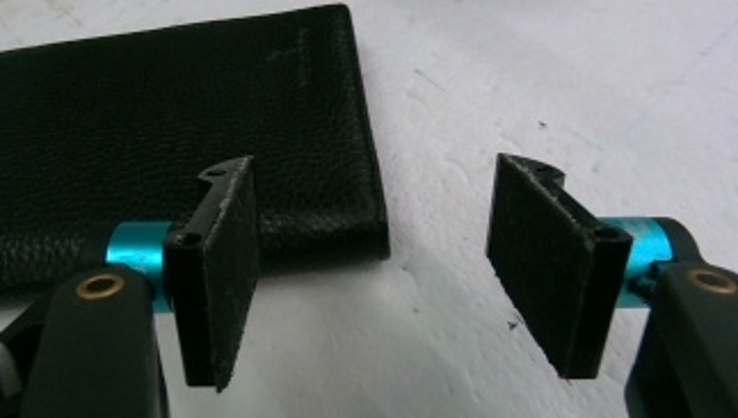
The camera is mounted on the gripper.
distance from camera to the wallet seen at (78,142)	0.135 m
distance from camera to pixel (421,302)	0.126 m
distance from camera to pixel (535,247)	0.089 m
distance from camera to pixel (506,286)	0.101 m
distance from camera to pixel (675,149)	0.152 m
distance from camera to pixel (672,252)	0.082 m
